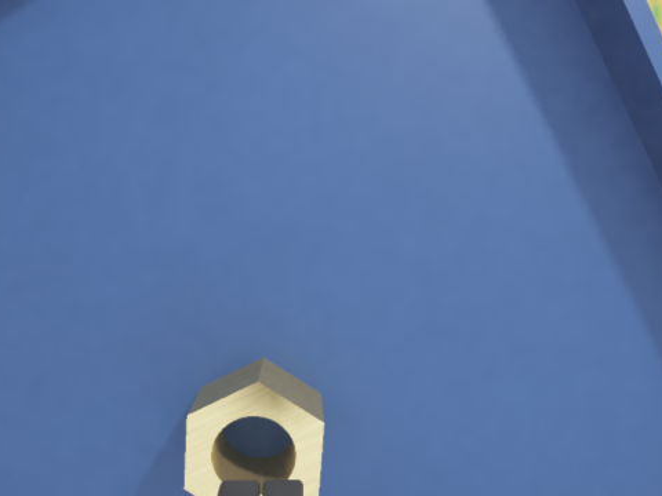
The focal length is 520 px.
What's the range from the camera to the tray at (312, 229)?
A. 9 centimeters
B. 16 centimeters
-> B
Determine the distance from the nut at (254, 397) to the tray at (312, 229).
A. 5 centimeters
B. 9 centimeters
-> A
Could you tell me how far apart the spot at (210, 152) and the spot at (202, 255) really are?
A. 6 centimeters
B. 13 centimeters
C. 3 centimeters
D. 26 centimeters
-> C
